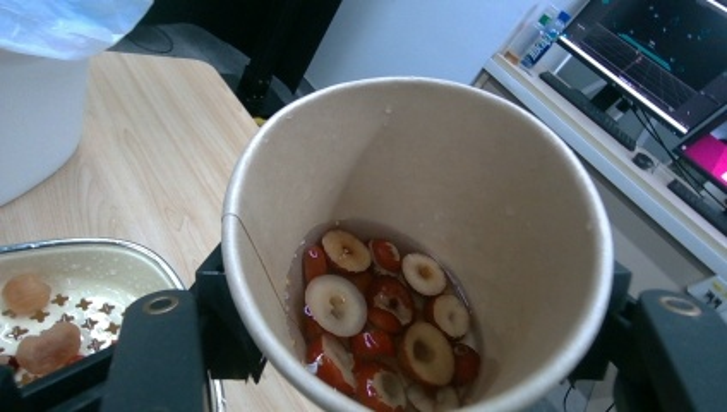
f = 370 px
the spot at (525, 54) or the spot at (100, 100) nearer to camera the spot at (100, 100)
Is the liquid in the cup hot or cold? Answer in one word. Unknown
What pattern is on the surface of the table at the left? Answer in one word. Woodgrain
Tell me which of the spot at (614, 203) and the paper cup at (412, 241) sits nearer to the lens. the paper cup at (412, 241)
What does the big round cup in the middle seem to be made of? It seems to be made of paper or cardboard.
Taking depth into account, what's the distance between the spot at (525, 54) and the paper cup at (412, 241) in cm? around 147.2 cm
Depth estimate for the spot at (528, 95), please. In cm, please. around 122.0 cm
